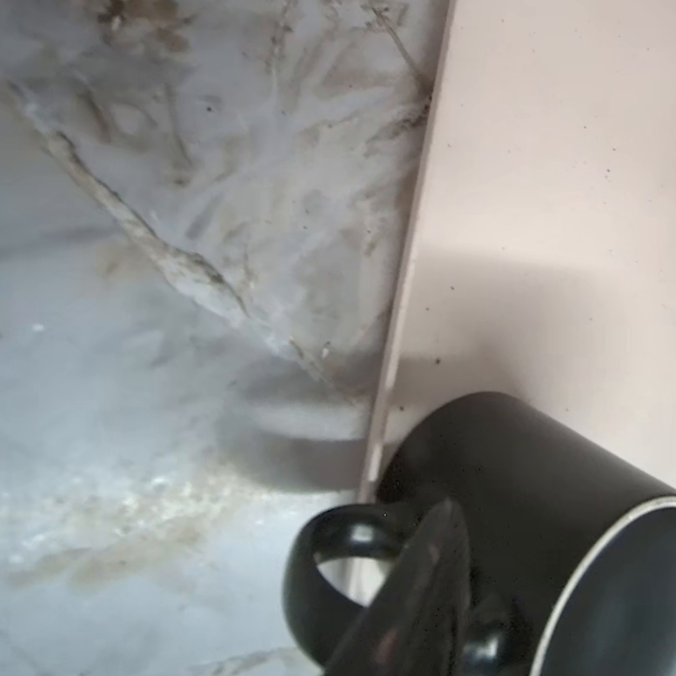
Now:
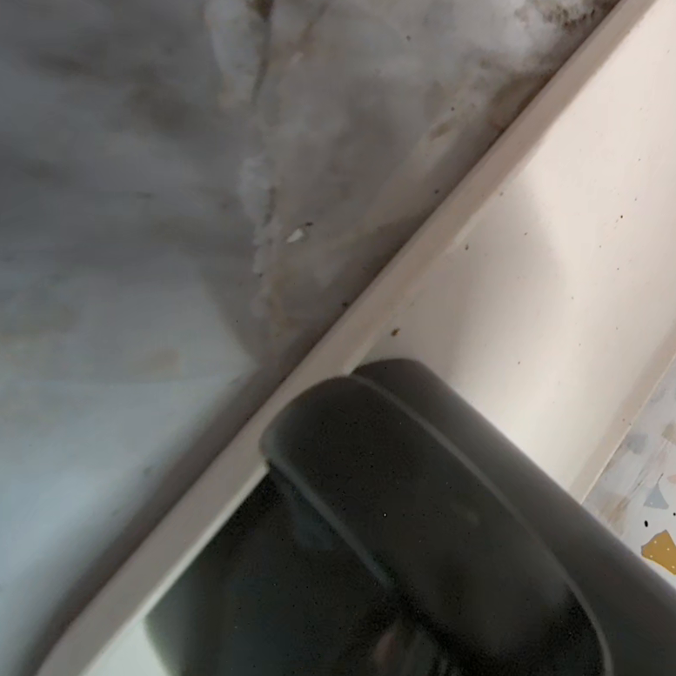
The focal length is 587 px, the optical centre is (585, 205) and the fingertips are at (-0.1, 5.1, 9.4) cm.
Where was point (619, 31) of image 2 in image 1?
[436, 98]
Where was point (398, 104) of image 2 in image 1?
[328, 258]
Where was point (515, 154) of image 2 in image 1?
[413, 230]
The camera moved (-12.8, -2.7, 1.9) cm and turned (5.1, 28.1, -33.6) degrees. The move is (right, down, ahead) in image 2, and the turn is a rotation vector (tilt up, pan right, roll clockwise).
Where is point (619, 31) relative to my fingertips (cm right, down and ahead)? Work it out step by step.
Match in image 1: (436, 98)
Lens distortion: small
Corrected for the turn = (436, 98) rotated by (-5.1, -28.1, 33.6) degrees = (183, -46)
Disparity in x = 183 - 619 = -436 px
Pixels from centre = 183 - 585 = -402 px
Depth = (focal length · move right - pixels from centre · move ahead) / disparity = (587 · (-12.8) - (-402) · 1.9) / (-436) = (-7513.6 - (-763.8)) / (-436) = -6749.8 / (-436) = 15.5 cm
Right of the camera ≈ 0.9 cm
Down from the camera ≈ -4.3 cm
Offset = (right, down, depth) - fingertips = (0.9, -4.3, 15.5) - (-0.1, 5.1, 9.4) = (1.0, -9.4, 6.1) cm
Between the fingers? no
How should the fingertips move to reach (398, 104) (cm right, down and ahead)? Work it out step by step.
Match in image 1: (328, 258)
Lens distortion: small
Corrected for the turn = (328, 258) rotated by (-5.1, -28.1, 33.6) degrees = (-133, 13)
Disparity in x = -133 - 398 = -531 px
Pixels from centre = -133 - 585 = -718 px
Depth = (focal length · move right - pixels from centre · move ahead) / disparity = (587 · (-12.8) - (-718) · 1.9) / (-531) = (-7513.6 - (-1364.2)) / (-531) = -6149.4 / (-531) = 11.6 cm
Right of the camera = (x - centre x) · depth / focal length = (398 - 585) · 11.6 / 587 = -3.7 cm
Down from the camera = (y - centre y) · depth / focal length = (104 - 205) · 11.6 / 587 = -2.0 cm
Offset = (right, down, depth) - fingertips = (-3.7, -2.0, 11.6) - (-0.1, 5.1, 9.4) = (-3.6, -7.1, 2.2) cm
Between the fingers? no
